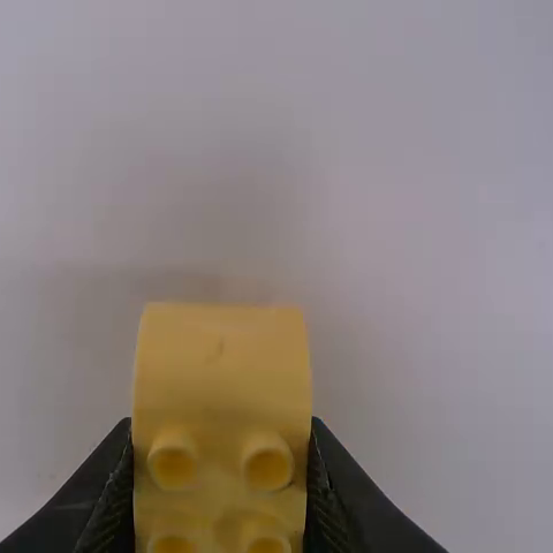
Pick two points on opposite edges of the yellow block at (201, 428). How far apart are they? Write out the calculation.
Actual size ~ 3.2 cm
Edges: (133, 428), (309, 428)
Size in the image = 309 - 133 = 176 px
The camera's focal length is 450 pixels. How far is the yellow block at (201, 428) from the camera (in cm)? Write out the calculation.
Depth = focal length * actual size / size in the image = 450 * 3.2 / 176 = 8.2 cm
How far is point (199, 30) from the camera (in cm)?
10.3
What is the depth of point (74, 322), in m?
0.12
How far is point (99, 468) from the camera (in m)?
0.07
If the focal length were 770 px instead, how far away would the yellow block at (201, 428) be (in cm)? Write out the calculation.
Depth = focal length * actual size / size in the image = 770 * 3.2 / 176 = 14.0 cm
